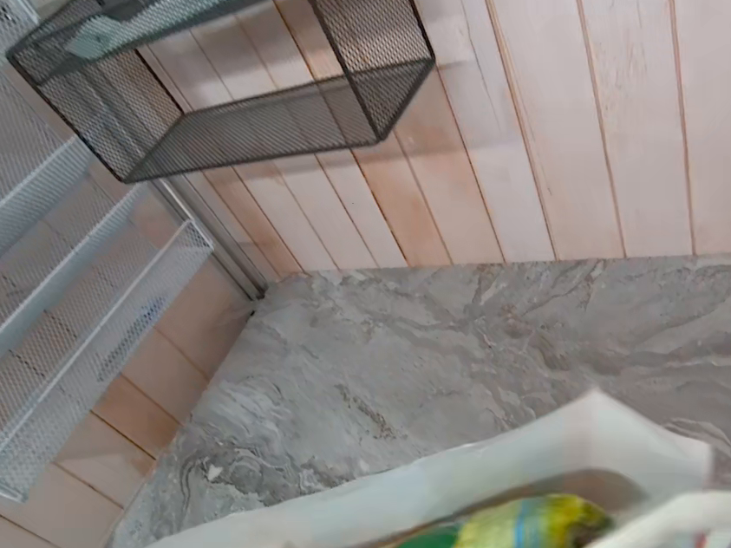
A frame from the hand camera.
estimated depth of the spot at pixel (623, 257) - 59 cm
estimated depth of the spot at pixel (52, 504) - 73 cm
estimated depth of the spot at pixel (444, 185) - 65 cm
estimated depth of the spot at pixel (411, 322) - 69 cm
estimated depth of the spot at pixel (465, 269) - 71 cm
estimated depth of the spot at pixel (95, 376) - 66 cm
